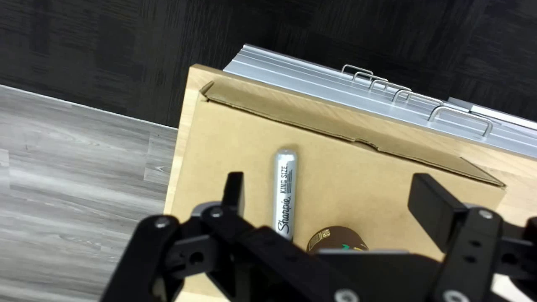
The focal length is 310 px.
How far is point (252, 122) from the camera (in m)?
0.278
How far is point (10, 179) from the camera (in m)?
1.320
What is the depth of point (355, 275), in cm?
8.7
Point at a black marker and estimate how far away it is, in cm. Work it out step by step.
Position in the image: (285, 195)
Endpoints: (274, 194), (295, 195)
Size in the image = sqrt((295 - 274)^2 + (195 - 194)^2) = 21 px
Physical size: about 2.0 cm
Distance from the camera = focal length * physical size / size in the image = 310 * 2.0 / 21 = 29.5 cm
